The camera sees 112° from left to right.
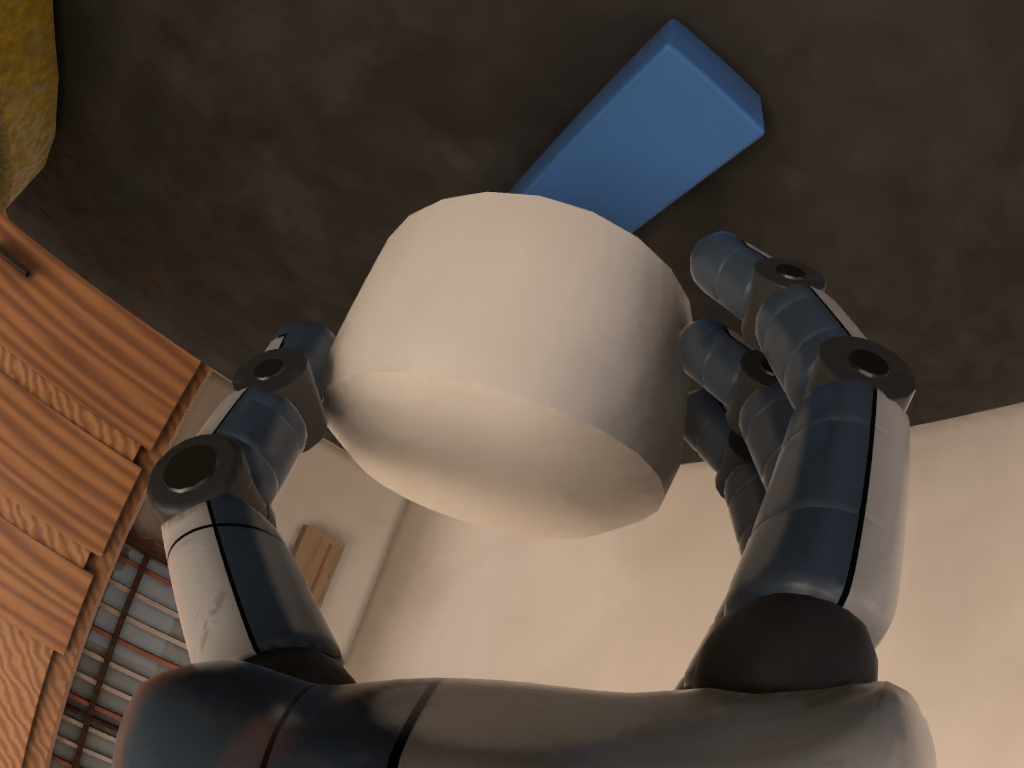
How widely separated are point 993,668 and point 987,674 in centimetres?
1.3

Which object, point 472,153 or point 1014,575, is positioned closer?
point 472,153

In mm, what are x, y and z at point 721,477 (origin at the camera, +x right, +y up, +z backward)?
(55, -24, -128)

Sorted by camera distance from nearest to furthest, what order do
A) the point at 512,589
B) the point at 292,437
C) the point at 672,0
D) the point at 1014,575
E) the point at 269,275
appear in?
1. the point at 292,437
2. the point at 672,0
3. the point at 269,275
4. the point at 1014,575
5. the point at 512,589

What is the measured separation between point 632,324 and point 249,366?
0.297 ft

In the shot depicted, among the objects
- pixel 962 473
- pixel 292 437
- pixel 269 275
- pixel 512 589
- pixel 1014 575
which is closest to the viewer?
pixel 292 437

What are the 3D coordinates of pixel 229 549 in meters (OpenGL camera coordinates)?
(-0.044, -0.026, -0.071)

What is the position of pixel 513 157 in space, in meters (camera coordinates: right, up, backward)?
(0.001, 0.103, -0.225)

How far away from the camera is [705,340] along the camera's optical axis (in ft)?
0.40

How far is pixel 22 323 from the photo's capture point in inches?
35.18

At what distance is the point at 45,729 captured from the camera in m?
0.72

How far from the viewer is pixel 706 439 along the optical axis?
13.2 centimetres

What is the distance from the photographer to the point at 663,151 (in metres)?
0.17

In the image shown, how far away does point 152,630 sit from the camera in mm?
1460

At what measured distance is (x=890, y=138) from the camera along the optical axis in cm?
14.9

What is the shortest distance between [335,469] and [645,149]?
2.15 meters

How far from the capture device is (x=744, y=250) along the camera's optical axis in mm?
106

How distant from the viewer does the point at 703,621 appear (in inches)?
38.07

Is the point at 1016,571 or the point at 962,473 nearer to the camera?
the point at 1016,571

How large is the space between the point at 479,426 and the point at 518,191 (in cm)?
14.4

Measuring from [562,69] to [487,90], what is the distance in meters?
0.04

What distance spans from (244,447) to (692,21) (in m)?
0.19

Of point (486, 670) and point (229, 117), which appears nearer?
point (229, 117)
